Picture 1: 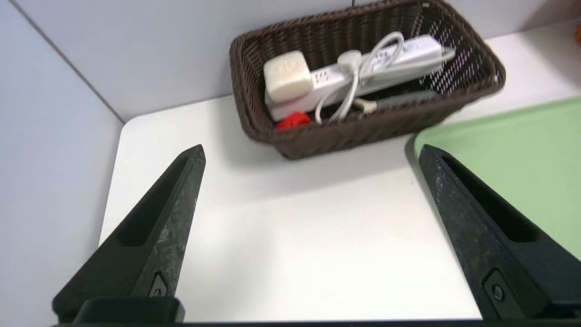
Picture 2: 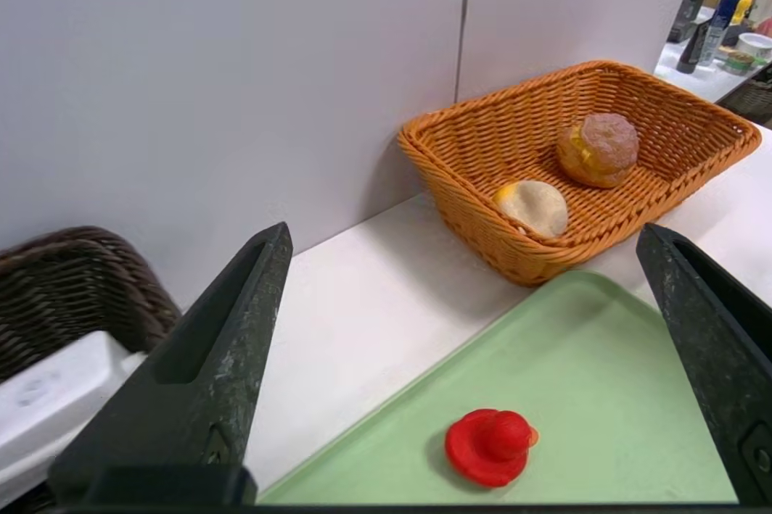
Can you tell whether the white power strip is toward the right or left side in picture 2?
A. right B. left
B

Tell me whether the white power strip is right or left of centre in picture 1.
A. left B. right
B

